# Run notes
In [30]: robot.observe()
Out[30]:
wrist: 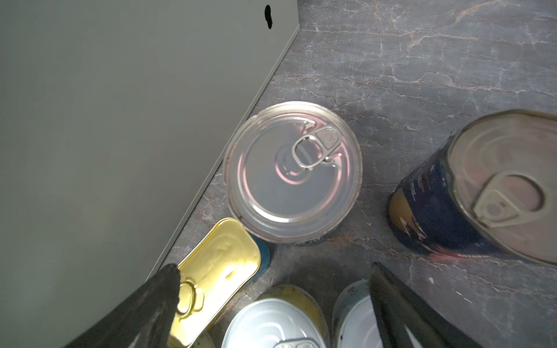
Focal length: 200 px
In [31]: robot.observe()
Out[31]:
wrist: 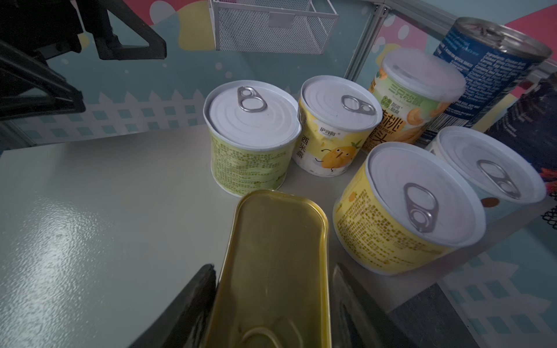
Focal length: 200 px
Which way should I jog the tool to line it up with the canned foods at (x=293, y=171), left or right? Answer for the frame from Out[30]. Compared with the jaws, the canned foods at (x=293, y=171) is off to the right.
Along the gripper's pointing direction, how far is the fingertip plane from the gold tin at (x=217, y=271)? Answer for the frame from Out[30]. The approach depth from the fingertips to the gold tin at (x=217, y=271) is about 0.051 m.
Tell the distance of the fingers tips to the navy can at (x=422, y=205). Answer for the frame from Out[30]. Distance from the claw tips to the navy can at (x=422, y=205) is estimated at 0.109 m.
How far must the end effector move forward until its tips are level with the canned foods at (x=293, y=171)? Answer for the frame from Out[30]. Projected onto the approach axis, the distance from the fingertips to the canned foods at (x=293, y=171) comes to 0.046 m.
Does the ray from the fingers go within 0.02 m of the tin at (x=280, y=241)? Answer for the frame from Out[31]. yep
